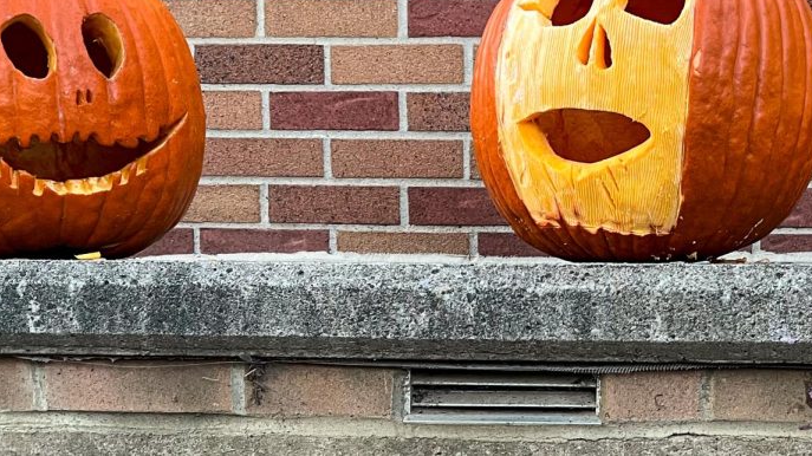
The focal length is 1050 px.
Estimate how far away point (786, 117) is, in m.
1.02
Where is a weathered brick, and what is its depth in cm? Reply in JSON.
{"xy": [811, 397], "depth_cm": 106.2}
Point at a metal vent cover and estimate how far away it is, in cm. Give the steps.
Location: (500, 398)
Edge pixels: (406, 397), (596, 399)
Apparent size = √((596 - 406)² + (399 - 397)²) = 190 px
Physical size ≈ 20.0 cm
Distance from the camera = focal length · physical size / apparent size = 1050 · 20.0 / 190 = 110.5 cm
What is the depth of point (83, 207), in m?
1.06
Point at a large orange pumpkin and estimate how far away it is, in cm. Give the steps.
Location: (649, 95)
Edge pixels: (485, 180), (811, 15)
Apparent size = √((811 - 485)² + (180 - 15)²) = 365 px
Physical size ≈ 35.6 cm
Distance from the camera = focal length · physical size / apparent size = 1050 · 35.6 / 365 = 102.4 cm
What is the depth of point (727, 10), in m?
1.00
